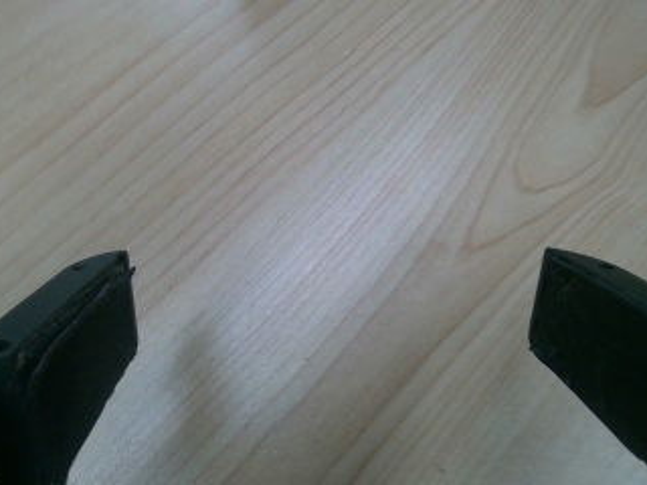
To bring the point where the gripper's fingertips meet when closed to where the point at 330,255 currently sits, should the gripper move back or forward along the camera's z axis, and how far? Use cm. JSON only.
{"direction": "forward", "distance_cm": 1.9}

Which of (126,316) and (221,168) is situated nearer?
(126,316)

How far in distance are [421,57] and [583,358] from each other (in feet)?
0.385

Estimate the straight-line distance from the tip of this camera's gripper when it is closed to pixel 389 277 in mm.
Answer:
26

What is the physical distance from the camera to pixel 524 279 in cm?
13.3

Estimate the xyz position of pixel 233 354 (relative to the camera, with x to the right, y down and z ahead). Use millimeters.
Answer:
(-25, 31, 121)

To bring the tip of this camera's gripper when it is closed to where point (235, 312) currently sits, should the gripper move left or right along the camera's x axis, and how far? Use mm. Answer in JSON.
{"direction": "left", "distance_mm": 25}

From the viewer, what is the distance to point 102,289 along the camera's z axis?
0.077 m

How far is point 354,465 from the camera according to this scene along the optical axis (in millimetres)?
113

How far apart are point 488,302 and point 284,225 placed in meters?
0.064

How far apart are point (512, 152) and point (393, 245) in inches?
2.06

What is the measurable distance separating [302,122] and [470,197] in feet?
0.197

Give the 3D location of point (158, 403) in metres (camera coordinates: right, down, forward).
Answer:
(-0.045, 0.044, 0.116)

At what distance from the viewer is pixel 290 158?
144 millimetres

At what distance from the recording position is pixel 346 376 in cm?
12.1

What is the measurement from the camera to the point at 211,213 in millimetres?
136

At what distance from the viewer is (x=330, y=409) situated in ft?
0.385

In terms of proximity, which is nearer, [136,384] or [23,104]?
[136,384]

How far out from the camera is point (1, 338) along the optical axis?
57mm

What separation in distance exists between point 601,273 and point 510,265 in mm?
52

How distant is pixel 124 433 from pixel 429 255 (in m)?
0.099

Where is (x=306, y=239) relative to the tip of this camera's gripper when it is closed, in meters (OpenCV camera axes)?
(-0.005, -0.008, 0.021)

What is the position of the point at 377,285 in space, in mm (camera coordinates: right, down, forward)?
(15, 13, 130)

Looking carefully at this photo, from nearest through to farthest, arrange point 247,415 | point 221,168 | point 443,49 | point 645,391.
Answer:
point 645,391 → point 247,415 → point 221,168 → point 443,49

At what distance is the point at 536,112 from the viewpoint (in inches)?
6.08

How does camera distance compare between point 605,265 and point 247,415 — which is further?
point 247,415

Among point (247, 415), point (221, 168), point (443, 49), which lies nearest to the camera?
point (247, 415)
